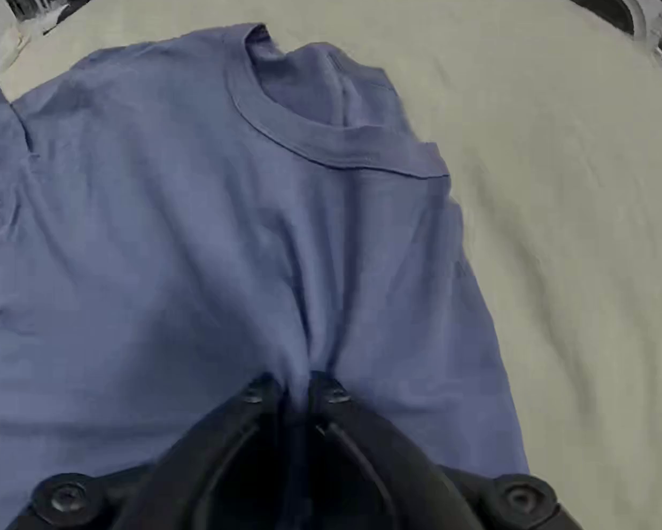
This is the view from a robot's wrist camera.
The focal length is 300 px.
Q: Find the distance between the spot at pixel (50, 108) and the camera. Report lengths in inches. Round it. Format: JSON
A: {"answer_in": 5}
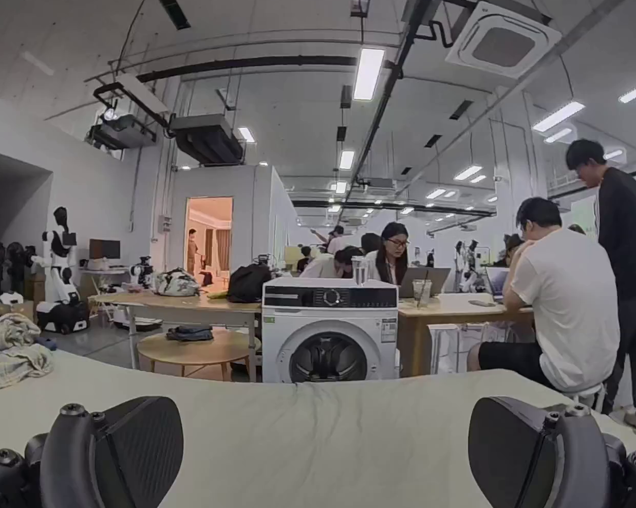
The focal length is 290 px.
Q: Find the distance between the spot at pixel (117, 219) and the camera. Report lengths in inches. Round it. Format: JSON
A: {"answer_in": 201}
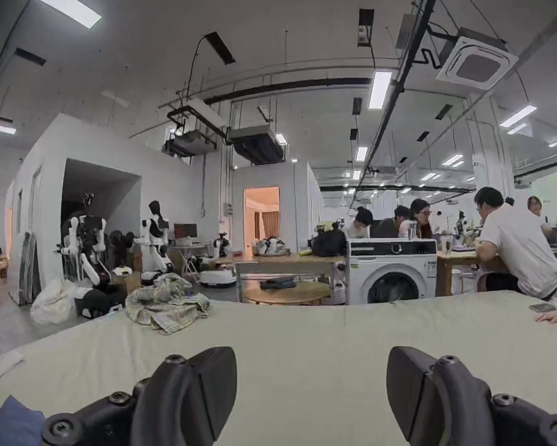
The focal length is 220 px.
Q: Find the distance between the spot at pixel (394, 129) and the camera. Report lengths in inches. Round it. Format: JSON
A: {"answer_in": 294}
